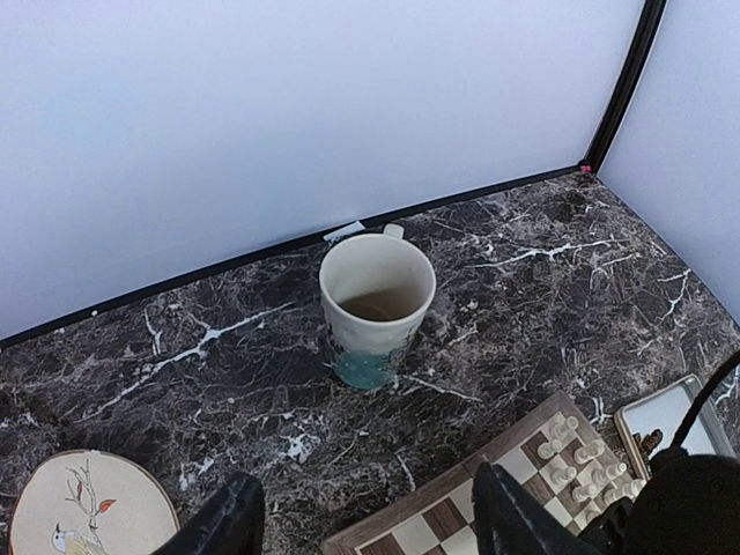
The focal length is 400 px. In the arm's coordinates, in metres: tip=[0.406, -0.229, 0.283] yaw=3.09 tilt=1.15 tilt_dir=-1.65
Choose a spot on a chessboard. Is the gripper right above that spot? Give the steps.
Chessboard: at (433, 520)
Going straight down, the gripper lands at: (346, 544)
Gap right in the picture ≈ 0.072 m
Gap up in the picture ≈ 0.020 m
Picture right, in the arm's axes = (cos(yaw), sin(yaw)) = (cos(3.09), sin(3.09)) = (-0.999, 0.052)
Picture up, in the arm's axes = (-sin(yaw), cos(yaw)) = (-0.052, -0.999)
Move = gap right * picture right + gap up * picture up = 0.072 * (-0.999, 0.052) + 0.020 * (-0.052, -0.999) = (-0.073, -0.016) m
Goal = tip + move = (0.406, -0.229) + (-0.073, -0.016) = (0.333, -0.245) m
Distance to move = sqrt((-0.073)^2 + (-0.016)^2) = 0.075 m
Lined up (within 0.02 m)? 0.075 >= 0.02, so no
